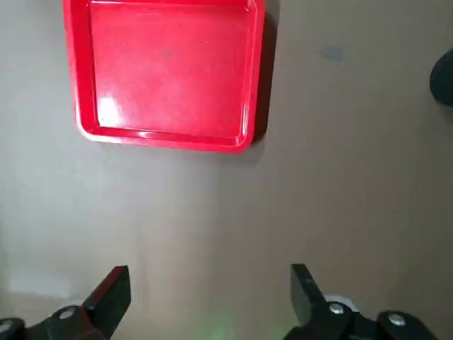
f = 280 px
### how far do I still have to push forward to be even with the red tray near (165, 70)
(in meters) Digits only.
0.355

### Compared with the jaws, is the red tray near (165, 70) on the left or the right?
left

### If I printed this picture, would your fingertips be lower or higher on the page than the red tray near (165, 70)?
lower

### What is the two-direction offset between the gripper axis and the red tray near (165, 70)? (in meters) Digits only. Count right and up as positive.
(-0.102, 0.194)

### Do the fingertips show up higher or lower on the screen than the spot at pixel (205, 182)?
lower

